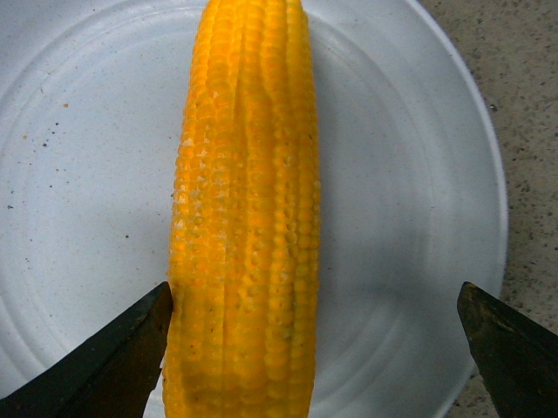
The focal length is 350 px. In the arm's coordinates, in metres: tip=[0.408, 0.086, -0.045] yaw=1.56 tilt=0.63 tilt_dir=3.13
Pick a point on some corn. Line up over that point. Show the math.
Corn: at (249, 218)
Where the gripper would land: (306, 290)
Error right in the picture ≈ -0.016 m
Error up in the picture ≈ 0.021 m
Picture right, in the arm's axes = (cos(yaw), sin(yaw)) = (cos(1.56), sin(1.56)) = (0.011, 1.000)
Picture up, in the arm's axes = (-sin(yaw), cos(yaw)) = (-1.000, 0.011)
Move = error right · picture right + error up · picture up = -0.016 · (0.011, 1.000) + 0.021 · (-1.000, 0.011) = (-0.021, -0.016) m
Goal = tip + move = (0.408, 0.086) + (-0.021, -0.016) = (0.387, 0.070) m
Distance to move = √((-0.021)² + (-0.016)²) = 0.026 m
Already lined up (within 0.02 m)? 0.026 ≥ 0.02, so no
